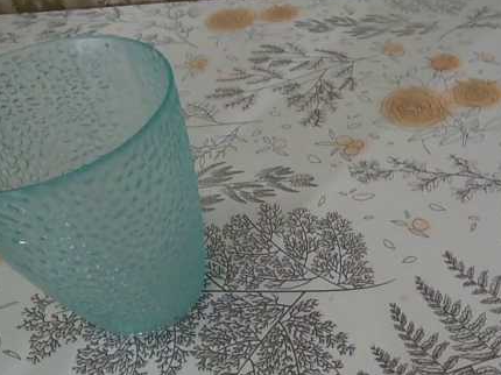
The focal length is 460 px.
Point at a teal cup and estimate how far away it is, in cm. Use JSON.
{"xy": [70, 182], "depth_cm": 11.0}
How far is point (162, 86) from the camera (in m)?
0.15
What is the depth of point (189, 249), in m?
0.17
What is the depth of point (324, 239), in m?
0.22
